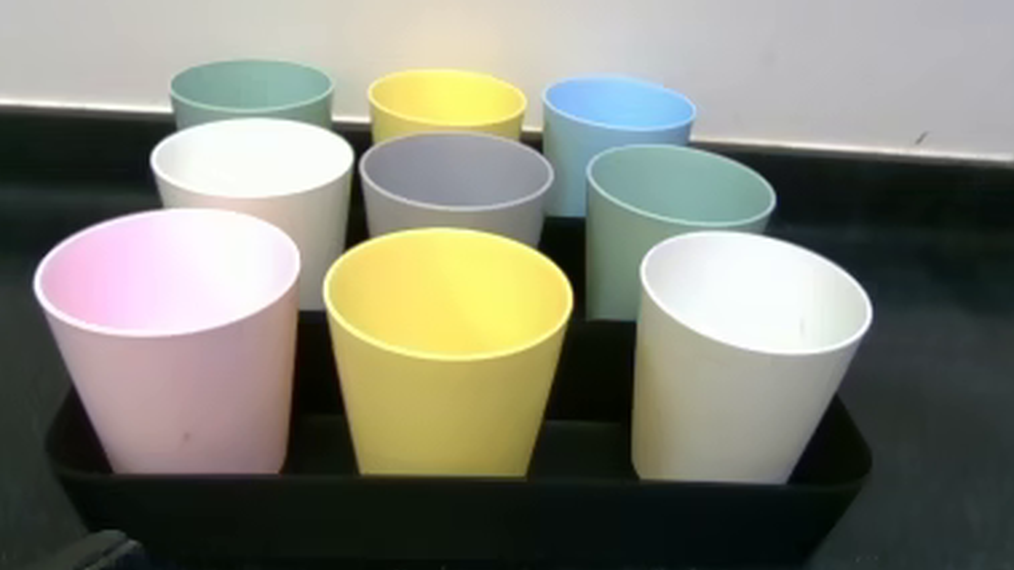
> What's the pink cup's width? Answer in m.
0.064
> Okay, the black tray versus the pink cup: which one's closer to the camera?
pink cup
